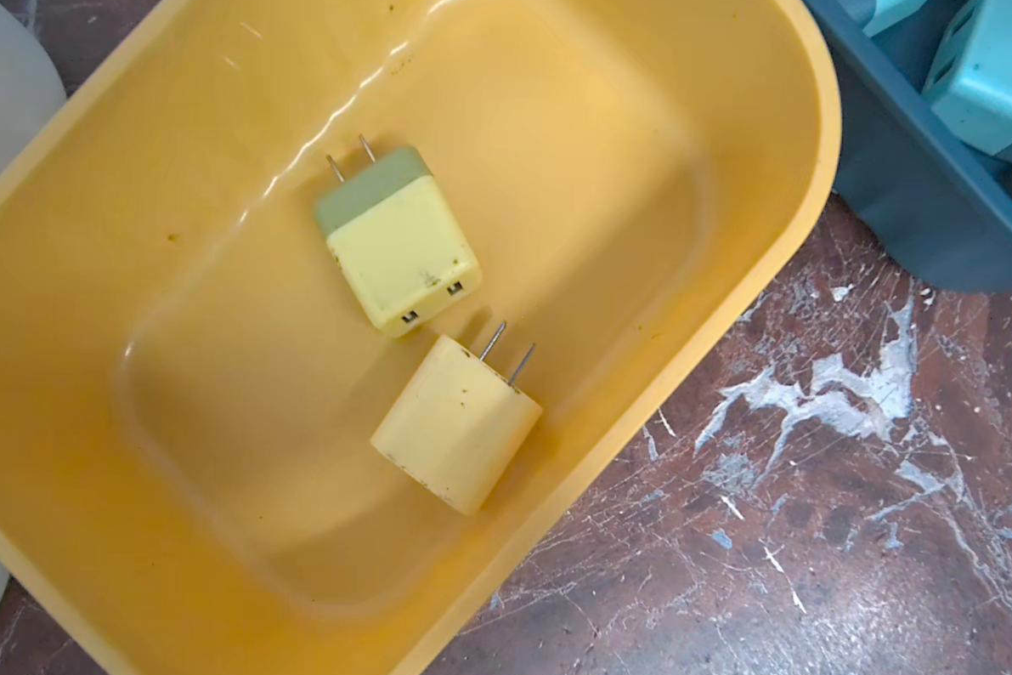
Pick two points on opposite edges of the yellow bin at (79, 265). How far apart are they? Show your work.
True size ≈ 16.4 cm
Edge pixels: (127, 36), (605, 468)
Size in pixels = √((605 - 127)² + (468 - 36)²) = 644 px
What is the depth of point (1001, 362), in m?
0.216
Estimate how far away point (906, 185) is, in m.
0.174
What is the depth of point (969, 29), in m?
0.193
